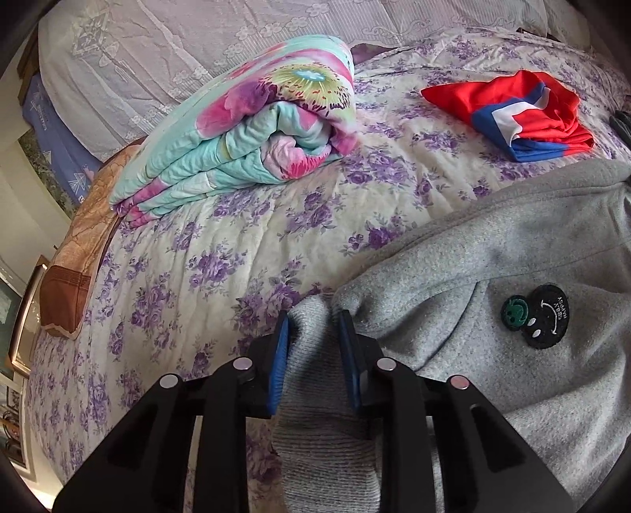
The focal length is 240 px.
[request] Depth of the spot at (360,110) minus depth of the grey fleece pants seen at (513,276)?
A) 393 millimeters
B) 193 millimeters
[reply] B
[request] Need the camera-distance difference: the spot at (218,233) minus the spot at (297,328).
A) 34 millimeters
B) 18 millimeters
C) 127 millimeters
D) 66 millimeters
[reply] C
[request] What distance separates the spot at (445,333) from the purple-flowered bedspread seen at (237,236)?
A) 189 millimeters
B) 366 millimeters
C) 98 millimeters
D) 50 millimeters
[reply] A
[request] Give the depth of the purple-flowered bedspread seen at (237,236) relative to the camera.
A) 220 millimeters
B) 143 millimeters
[reply] A
[request] Is the spot at (445,333) nearer to the point the photo was taken from than the spot at (363,84)?
A) Yes
B) No
[reply] A
[request] Find the real distance, not the image one, between the spot at (218,233) and the grey fleece pants seen at (513,276).
A) 156 millimeters
B) 254 millimeters
[reply] B
[request] Give me the direct distance from the spot at (360,110) to the spot at (363,84).
A) 87 millimeters
B) 59 millimeters
C) 40 millimeters
D) 129 millimeters
[reply] D
[request] Find the distance between the spot at (453,98) and the camera.
A) 51 millimeters
B) 107 millimeters
C) 223 millimeters
[reply] C
